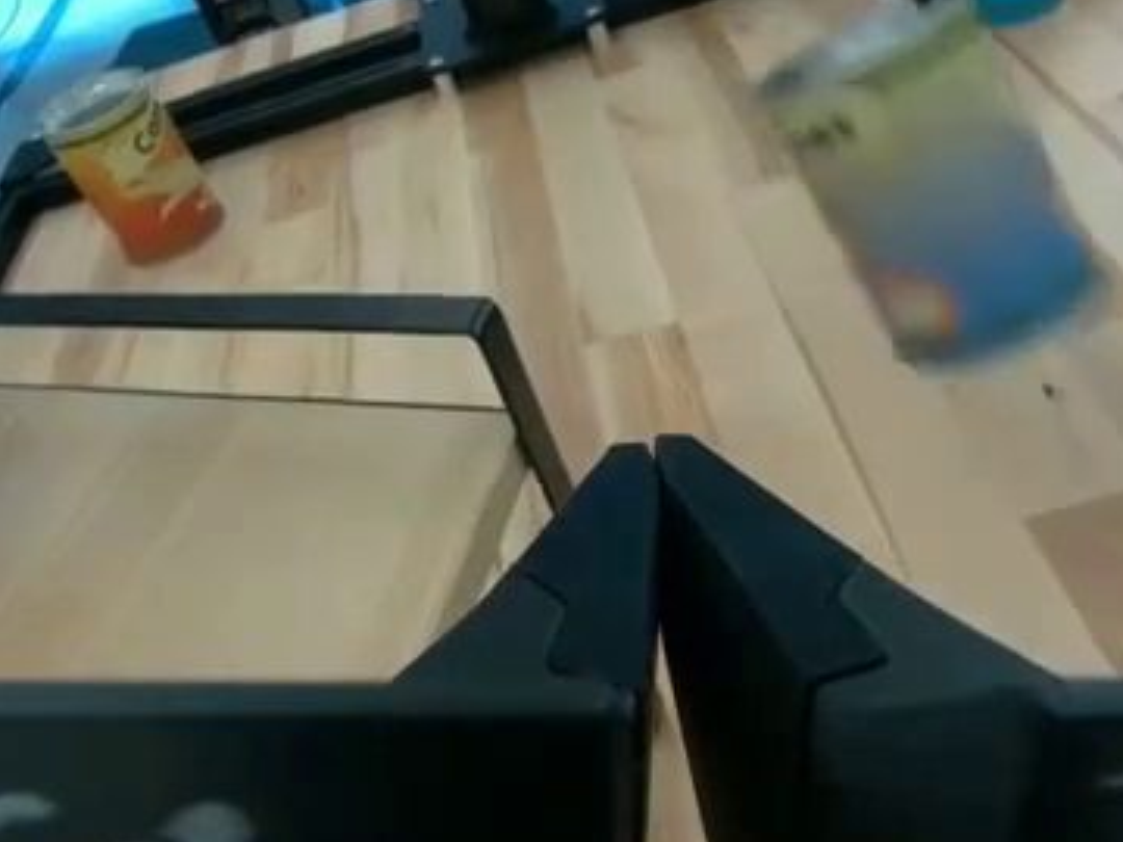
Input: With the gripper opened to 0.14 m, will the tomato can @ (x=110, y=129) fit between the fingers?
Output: yes
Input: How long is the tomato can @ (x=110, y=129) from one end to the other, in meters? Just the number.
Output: 0.111
